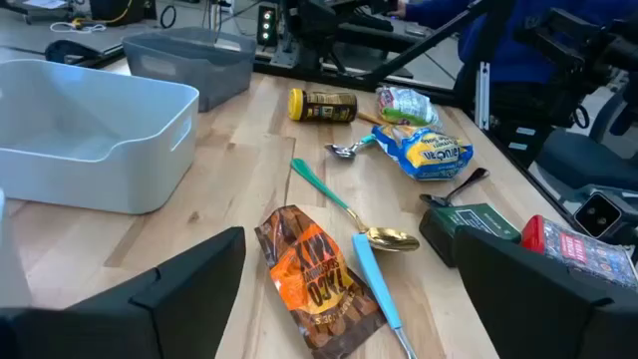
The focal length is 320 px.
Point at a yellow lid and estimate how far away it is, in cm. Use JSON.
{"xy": [295, 96], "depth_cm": 50.4}
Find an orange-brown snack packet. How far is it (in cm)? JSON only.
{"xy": [326, 295], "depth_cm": 24.4}
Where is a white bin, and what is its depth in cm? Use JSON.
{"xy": [98, 126], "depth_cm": 36.2}
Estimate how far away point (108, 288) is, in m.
0.232
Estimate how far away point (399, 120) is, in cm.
54.0
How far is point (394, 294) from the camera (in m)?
0.273
